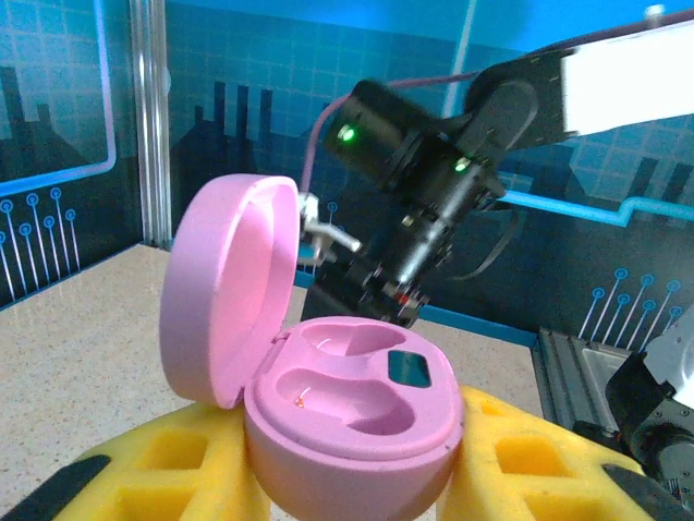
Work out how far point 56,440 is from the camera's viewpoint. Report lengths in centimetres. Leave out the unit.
39.4
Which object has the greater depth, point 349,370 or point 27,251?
point 27,251
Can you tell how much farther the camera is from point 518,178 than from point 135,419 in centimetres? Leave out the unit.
19.8
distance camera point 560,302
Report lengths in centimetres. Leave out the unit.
67.6
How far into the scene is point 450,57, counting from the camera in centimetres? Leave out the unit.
59.5
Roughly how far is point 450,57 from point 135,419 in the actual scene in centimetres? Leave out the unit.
60.0
